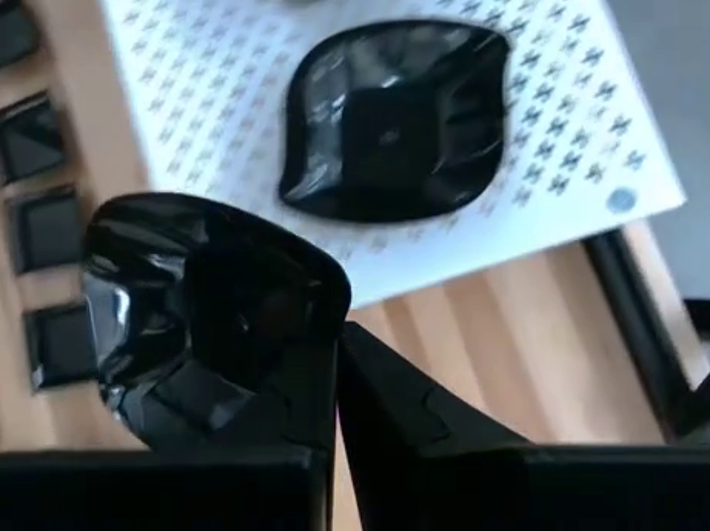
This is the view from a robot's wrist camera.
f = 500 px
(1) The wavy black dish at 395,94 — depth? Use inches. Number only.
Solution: 8.1
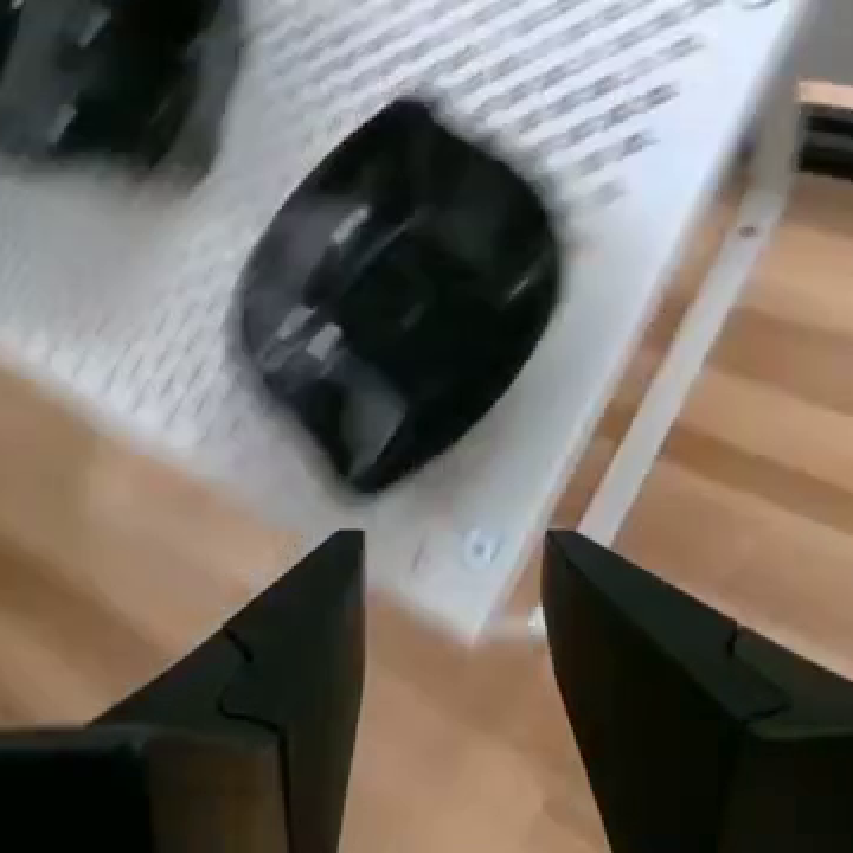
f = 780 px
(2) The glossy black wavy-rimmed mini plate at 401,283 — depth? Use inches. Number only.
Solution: 7.9
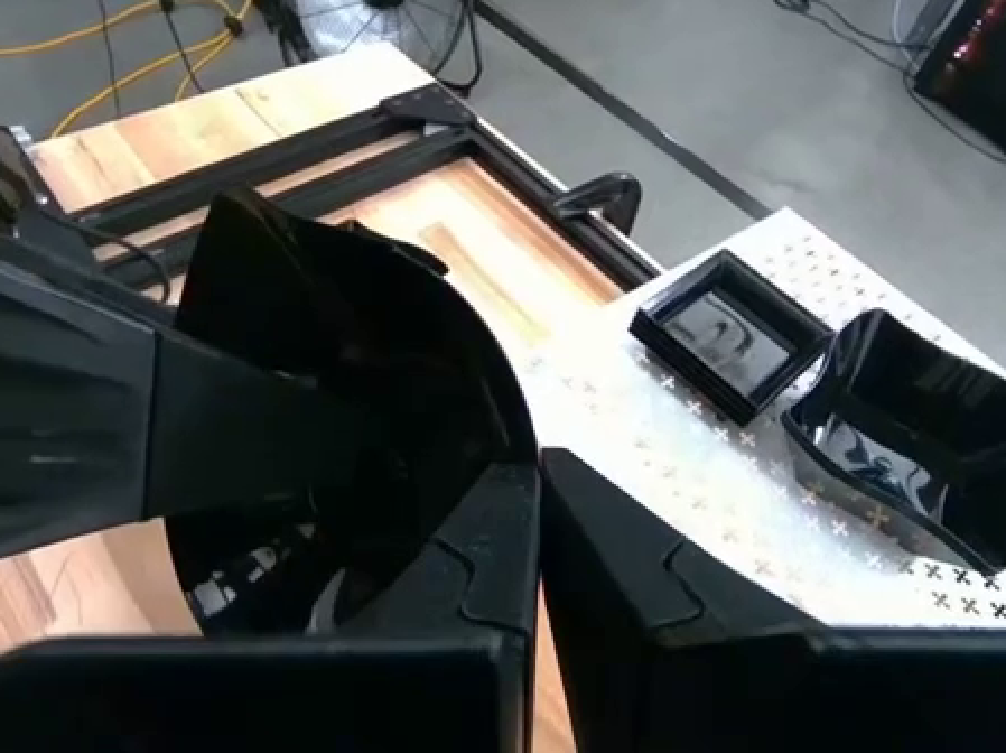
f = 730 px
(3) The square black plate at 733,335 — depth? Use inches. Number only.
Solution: 12.2
